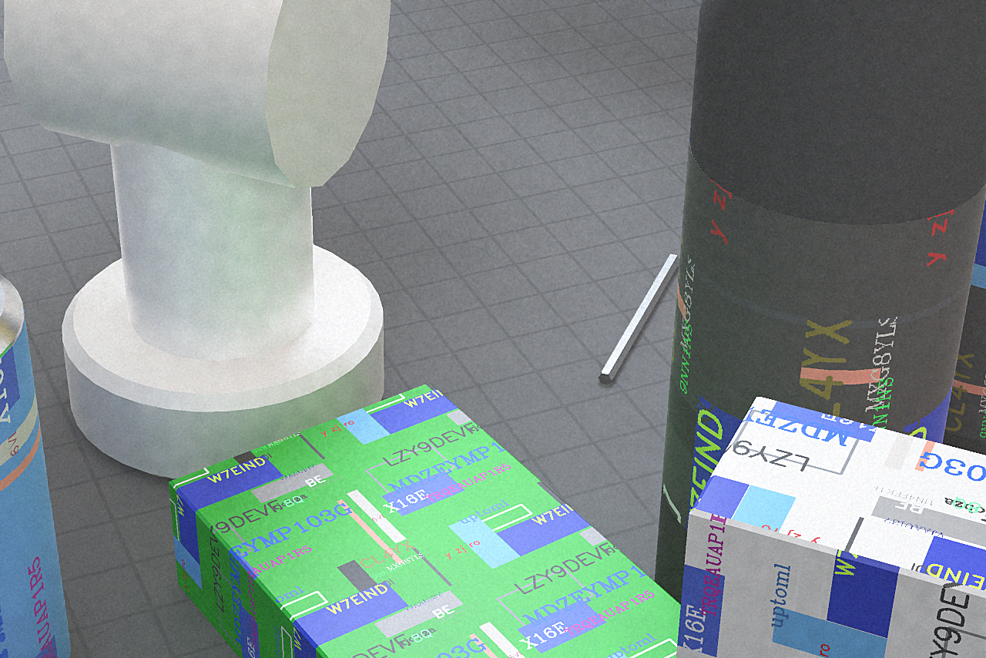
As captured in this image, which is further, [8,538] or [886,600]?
[8,538]

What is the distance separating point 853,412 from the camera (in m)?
0.50

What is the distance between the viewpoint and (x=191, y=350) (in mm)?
622

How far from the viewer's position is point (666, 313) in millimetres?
713

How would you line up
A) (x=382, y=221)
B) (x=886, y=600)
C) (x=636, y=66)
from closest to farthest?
(x=886, y=600)
(x=382, y=221)
(x=636, y=66)

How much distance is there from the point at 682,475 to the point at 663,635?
50mm

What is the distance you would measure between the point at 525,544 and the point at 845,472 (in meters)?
0.20

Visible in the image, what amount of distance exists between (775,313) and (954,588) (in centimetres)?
17.1

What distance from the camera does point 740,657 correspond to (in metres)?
0.36

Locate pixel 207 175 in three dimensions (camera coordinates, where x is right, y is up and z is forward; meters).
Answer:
(-0.085, 0.046, 0.586)

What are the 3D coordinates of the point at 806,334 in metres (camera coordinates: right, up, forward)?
(0.078, -0.001, 0.492)

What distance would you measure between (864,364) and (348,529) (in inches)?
5.91

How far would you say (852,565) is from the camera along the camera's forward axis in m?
0.33

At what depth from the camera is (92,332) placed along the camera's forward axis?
2.084ft

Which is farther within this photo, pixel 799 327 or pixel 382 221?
pixel 382 221

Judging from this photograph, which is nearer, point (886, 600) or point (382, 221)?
point (886, 600)

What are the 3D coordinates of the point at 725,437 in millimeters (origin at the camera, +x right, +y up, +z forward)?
(61, -28, 521)

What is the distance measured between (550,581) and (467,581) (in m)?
0.02

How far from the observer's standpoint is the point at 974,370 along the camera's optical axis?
60.4 cm

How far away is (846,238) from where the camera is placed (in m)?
0.47

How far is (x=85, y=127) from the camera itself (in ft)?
1.93

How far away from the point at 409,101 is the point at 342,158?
25.0cm

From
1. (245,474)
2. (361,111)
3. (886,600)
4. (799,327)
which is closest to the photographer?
(886,600)
